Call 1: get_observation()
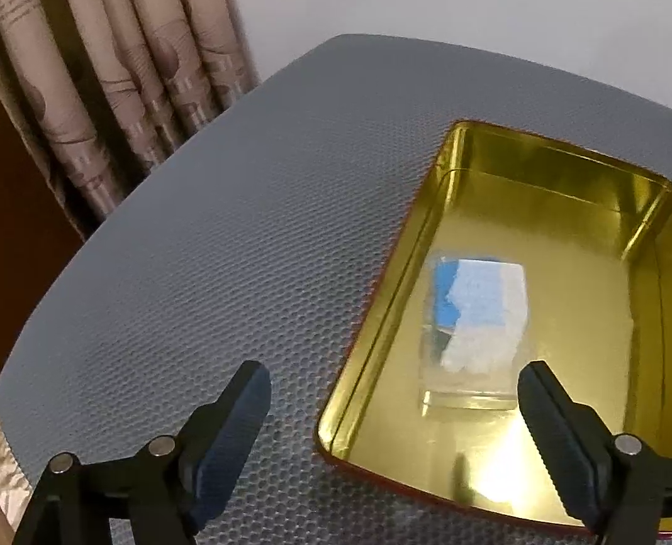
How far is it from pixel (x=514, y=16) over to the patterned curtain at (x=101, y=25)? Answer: 75.4 cm
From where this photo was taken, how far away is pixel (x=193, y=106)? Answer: 84.1 cm
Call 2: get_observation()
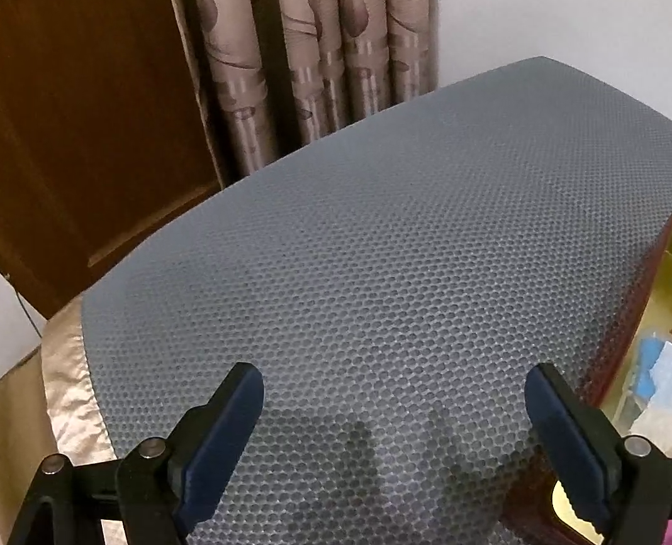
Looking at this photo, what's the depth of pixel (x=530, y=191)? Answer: 32.9 cm
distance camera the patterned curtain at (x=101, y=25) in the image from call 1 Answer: 55.5 cm
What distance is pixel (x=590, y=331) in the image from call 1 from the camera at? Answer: 24.5 cm
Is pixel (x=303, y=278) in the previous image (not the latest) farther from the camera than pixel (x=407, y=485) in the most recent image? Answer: Yep
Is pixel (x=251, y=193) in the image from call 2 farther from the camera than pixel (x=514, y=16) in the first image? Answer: Nope
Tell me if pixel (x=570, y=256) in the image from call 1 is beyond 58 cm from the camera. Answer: Nope
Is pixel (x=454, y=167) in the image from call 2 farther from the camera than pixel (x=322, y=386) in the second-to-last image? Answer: Yep
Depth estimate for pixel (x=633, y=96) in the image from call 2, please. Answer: 42.8 cm
